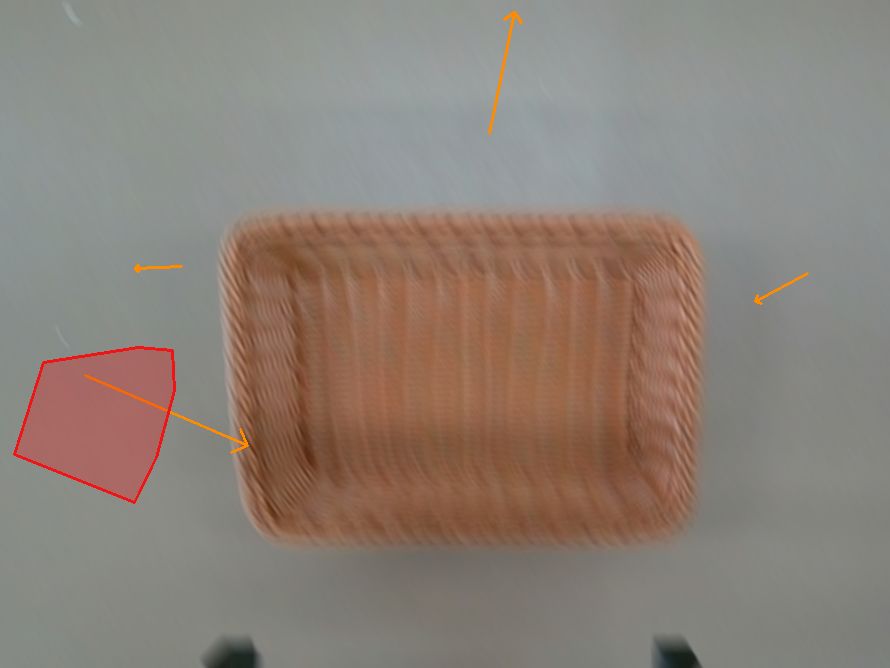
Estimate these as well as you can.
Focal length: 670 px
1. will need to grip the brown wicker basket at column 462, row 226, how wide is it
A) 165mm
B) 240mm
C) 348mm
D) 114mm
B) 240mm
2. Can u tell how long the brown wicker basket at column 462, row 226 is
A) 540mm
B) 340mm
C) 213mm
B) 340mm
